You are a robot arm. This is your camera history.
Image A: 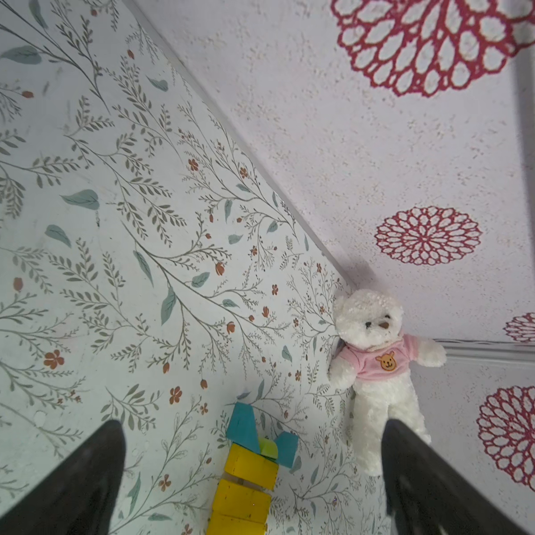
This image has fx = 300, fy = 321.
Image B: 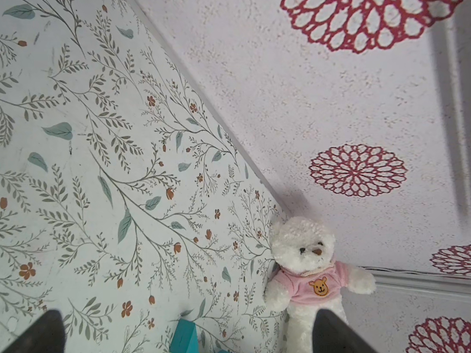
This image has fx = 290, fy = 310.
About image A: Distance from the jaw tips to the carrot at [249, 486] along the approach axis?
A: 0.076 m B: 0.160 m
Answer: B: 0.160 m
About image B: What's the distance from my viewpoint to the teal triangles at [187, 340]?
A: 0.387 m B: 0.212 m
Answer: A: 0.387 m
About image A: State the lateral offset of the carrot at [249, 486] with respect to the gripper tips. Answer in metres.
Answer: 0.012 m left.
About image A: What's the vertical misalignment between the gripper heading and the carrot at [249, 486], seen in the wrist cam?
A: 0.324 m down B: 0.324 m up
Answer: A: 0.324 m down
